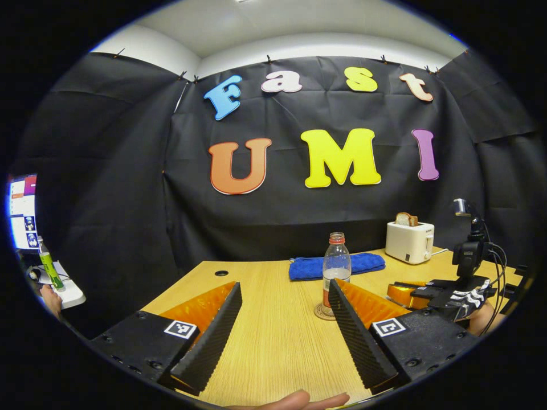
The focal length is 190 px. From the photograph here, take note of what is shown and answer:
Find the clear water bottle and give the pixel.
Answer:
(336, 266)

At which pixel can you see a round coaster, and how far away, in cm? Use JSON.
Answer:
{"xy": [321, 313], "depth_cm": 32.1}

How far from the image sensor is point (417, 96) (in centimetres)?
61.7

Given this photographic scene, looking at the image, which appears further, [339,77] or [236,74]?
[236,74]

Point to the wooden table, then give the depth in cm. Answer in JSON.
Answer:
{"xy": [278, 341], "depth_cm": 24.4}

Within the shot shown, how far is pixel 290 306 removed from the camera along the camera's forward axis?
37.4 centimetres

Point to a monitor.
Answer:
[21,210]

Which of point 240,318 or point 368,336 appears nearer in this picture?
point 368,336

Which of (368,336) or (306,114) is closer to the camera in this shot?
(368,336)

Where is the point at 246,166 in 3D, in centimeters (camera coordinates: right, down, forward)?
(-12.0, -19.1, 77.6)

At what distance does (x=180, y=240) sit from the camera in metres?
0.770

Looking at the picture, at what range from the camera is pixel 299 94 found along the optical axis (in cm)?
76.1

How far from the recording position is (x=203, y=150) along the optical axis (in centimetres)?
80.2

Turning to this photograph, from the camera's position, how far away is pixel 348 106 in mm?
715

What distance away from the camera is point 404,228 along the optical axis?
0.543 metres

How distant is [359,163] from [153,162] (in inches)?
36.80

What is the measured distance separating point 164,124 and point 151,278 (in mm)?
855

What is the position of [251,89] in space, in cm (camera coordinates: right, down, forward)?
(-13.7, -72.6, 81.2)

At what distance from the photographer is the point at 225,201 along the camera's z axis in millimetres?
767

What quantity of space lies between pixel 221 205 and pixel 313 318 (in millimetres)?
611

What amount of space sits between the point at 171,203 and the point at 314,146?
712 millimetres
